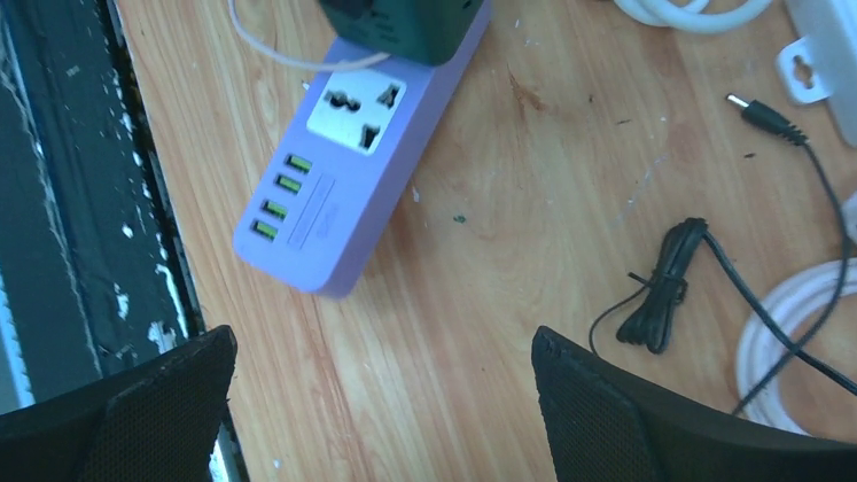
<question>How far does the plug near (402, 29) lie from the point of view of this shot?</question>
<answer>0.176 metres</answer>
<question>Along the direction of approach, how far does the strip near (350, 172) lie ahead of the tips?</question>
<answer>0.081 metres</answer>
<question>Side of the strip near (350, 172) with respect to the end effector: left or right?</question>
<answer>left</answer>
